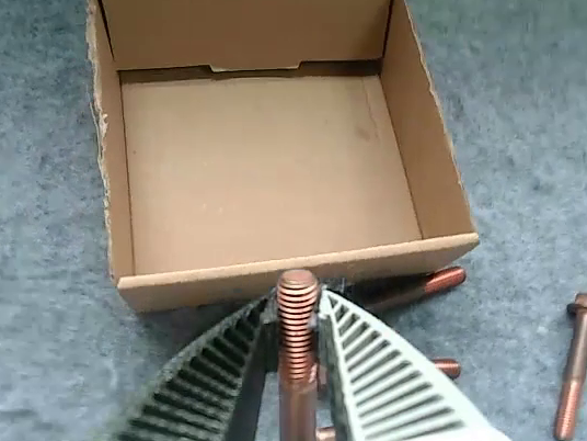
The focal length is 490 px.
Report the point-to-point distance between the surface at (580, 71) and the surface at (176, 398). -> roughly 13.7 inches
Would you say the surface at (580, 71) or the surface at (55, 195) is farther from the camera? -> The surface at (580, 71) is further.
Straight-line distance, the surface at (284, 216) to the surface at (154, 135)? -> About 3.1 inches apart.
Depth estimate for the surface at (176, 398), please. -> Its depth is about 3.6 inches.
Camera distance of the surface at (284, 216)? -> Approximately 10.2 inches.
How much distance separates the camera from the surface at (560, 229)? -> It's 11.2 inches away.
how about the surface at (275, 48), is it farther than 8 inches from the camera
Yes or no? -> Yes.
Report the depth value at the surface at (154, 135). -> The depth is 10.4 inches.
